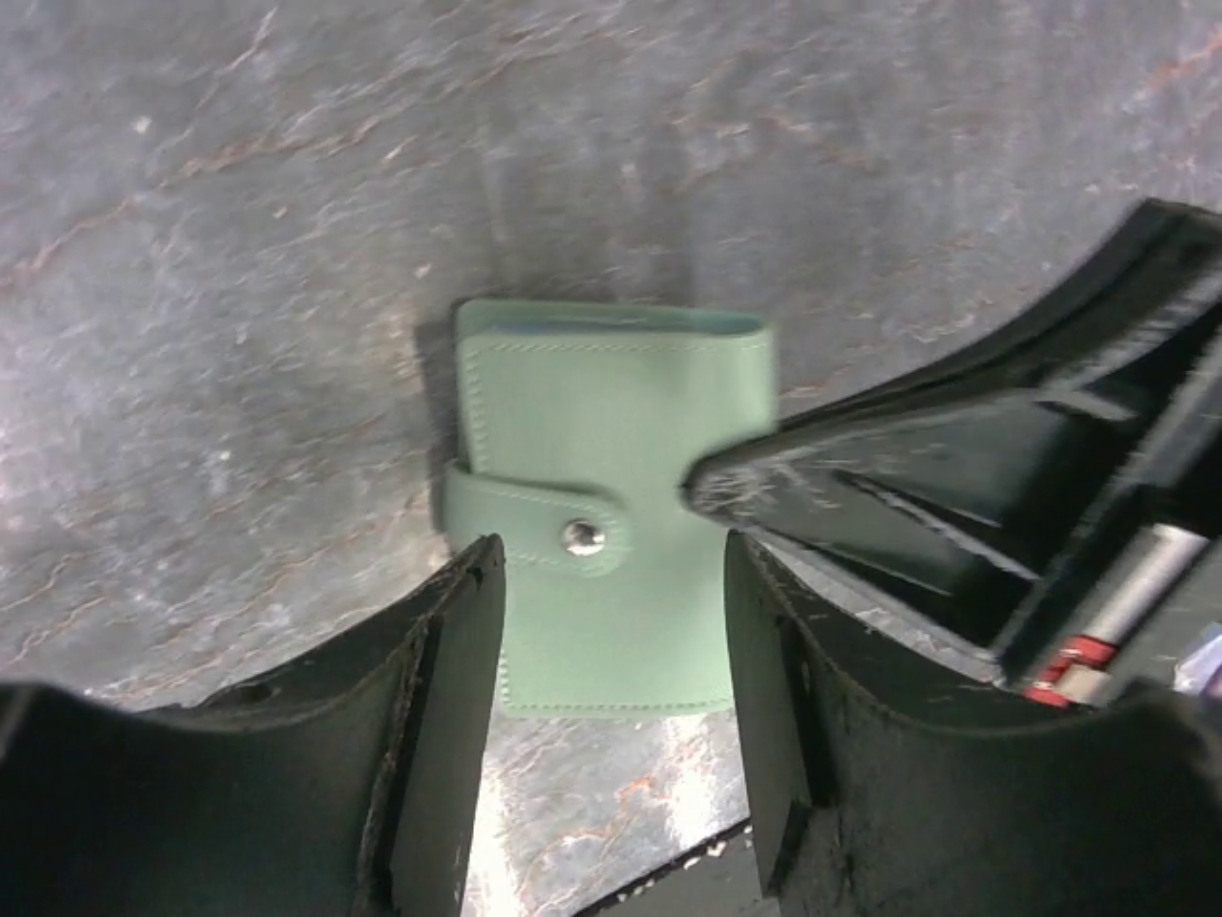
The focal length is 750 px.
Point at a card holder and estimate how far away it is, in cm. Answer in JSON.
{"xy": [611, 478], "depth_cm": 18.1}
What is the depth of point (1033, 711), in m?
0.067
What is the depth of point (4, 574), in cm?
15.5
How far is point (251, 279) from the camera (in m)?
0.167
